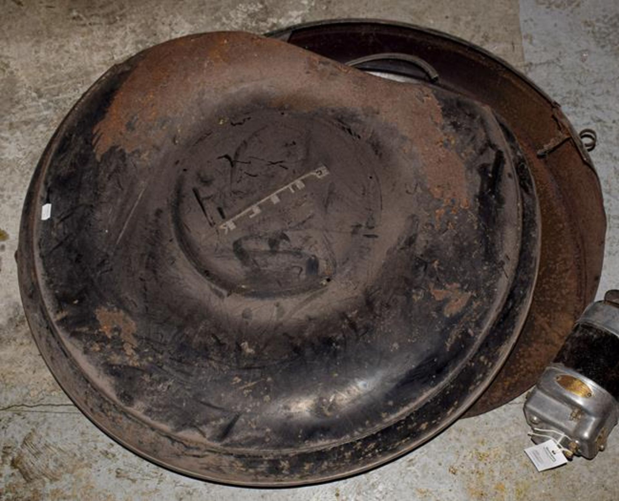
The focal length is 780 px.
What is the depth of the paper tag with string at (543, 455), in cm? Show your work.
Opposite edges: (530, 460), (562, 449)
Actual size ≈ 7.9 cm
Size in the image = sqrt((562 - 530)^2 + (460 - 449)^2) = 34 px
Depth = focal length * actual size / size in the image = 780 * 7.9 / 34 = 181.2 cm
